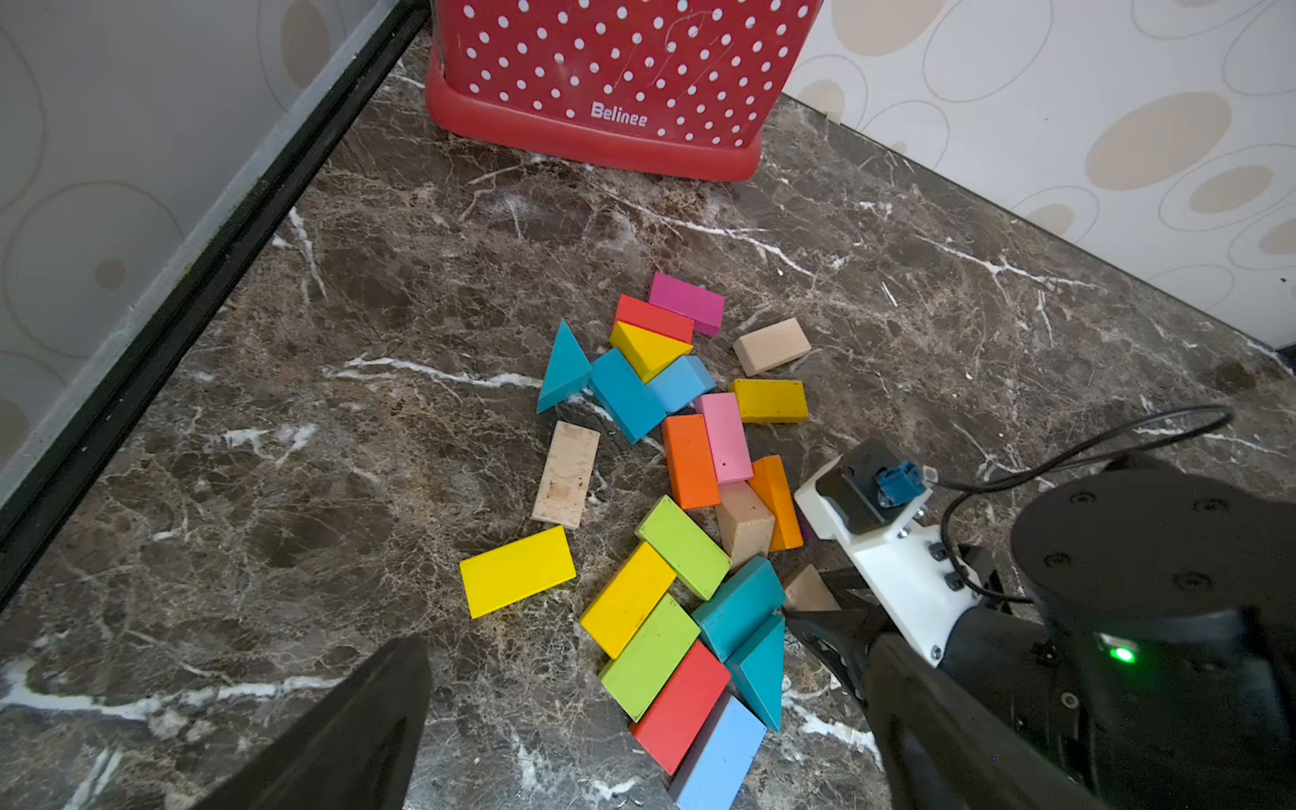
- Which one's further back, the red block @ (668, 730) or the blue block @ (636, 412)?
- The blue block
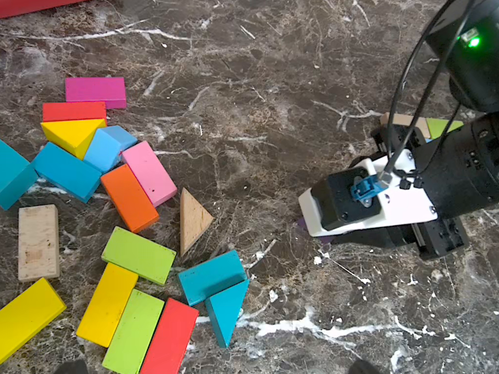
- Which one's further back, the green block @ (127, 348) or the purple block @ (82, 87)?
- The purple block
